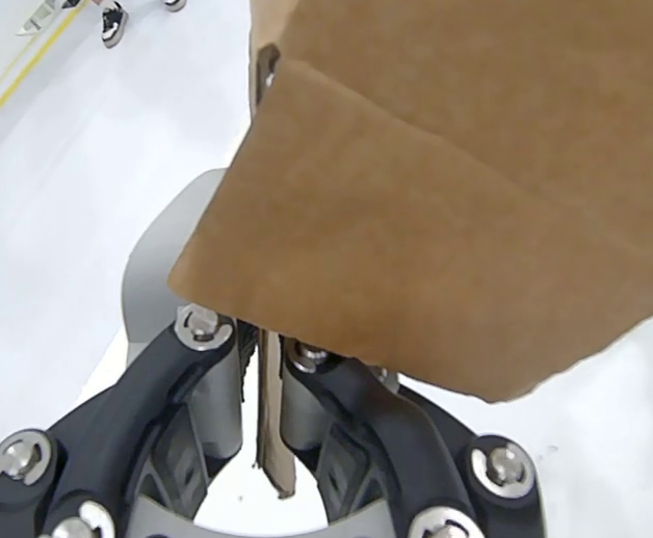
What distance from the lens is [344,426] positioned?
84 mm

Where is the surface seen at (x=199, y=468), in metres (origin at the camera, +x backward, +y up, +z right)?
(-0.097, -0.038, -0.024)

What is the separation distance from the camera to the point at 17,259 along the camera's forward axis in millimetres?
1646

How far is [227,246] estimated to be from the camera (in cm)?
7.3

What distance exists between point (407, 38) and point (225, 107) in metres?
1.714

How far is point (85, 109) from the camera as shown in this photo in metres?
1.952

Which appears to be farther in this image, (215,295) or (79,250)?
(79,250)

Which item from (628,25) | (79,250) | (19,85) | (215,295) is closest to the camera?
(628,25)

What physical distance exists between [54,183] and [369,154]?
2047 millimetres

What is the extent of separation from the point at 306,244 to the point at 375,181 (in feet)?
0.045

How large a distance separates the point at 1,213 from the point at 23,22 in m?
1.262

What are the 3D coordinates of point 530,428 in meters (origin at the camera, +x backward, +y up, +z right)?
(-0.322, -0.094, 0.120)

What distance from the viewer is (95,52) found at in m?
2.176

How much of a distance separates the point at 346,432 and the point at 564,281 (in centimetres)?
4.1

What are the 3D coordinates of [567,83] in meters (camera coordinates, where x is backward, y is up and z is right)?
(-0.061, 0.022, 0.029)

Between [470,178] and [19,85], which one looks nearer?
[470,178]

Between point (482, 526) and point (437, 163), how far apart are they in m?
0.049

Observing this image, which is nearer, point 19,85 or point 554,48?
point 554,48

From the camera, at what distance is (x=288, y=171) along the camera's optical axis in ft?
0.216

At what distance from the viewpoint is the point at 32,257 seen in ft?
5.329

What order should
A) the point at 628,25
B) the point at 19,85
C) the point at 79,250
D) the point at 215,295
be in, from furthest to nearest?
the point at 19,85 > the point at 79,250 > the point at 215,295 > the point at 628,25

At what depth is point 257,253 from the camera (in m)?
0.074

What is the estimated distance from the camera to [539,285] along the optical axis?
81 mm
